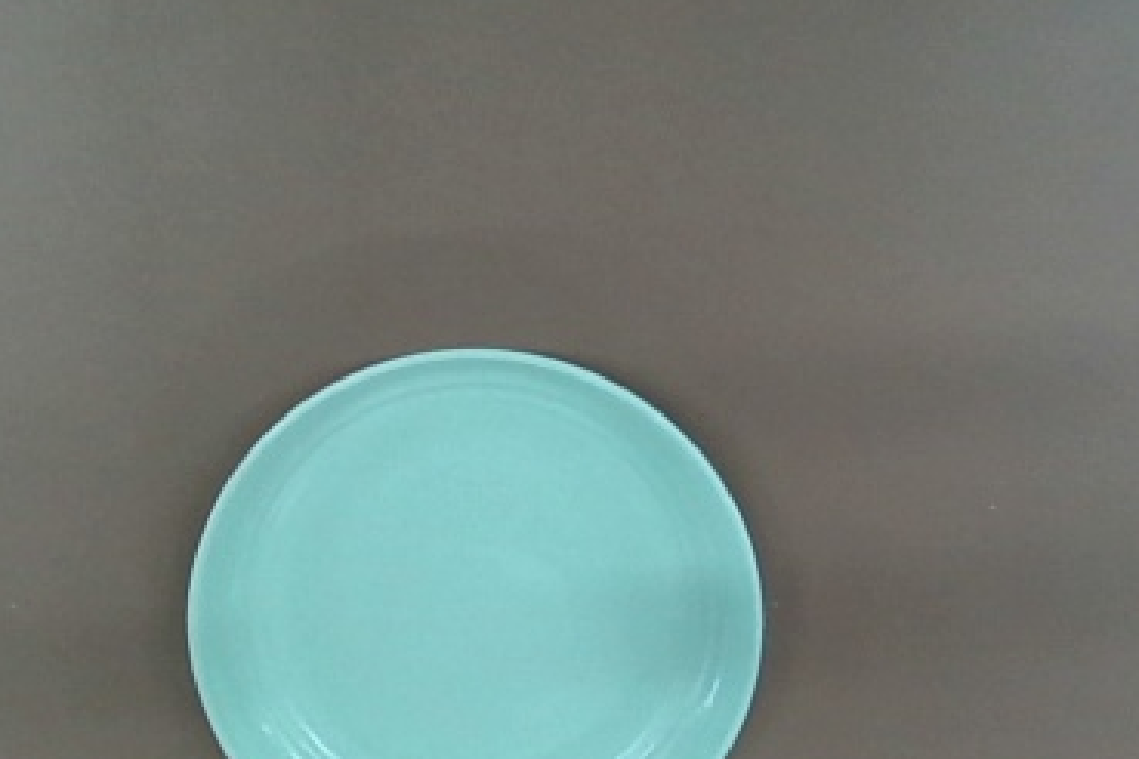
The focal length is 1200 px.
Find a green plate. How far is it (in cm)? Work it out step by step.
Pixel: (479, 606)
Endpoints: (189, 620), (760, 620)
Size in pixels = 760 − 189 = 571 px
Real size ≈ 19.8 cm
Depth = focal length × real size / size in pixels = 1200 × 19.8 / 571 = 41.6 cm
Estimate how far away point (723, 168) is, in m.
0.405
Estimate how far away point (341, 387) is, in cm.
39.4
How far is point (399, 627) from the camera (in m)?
0.437
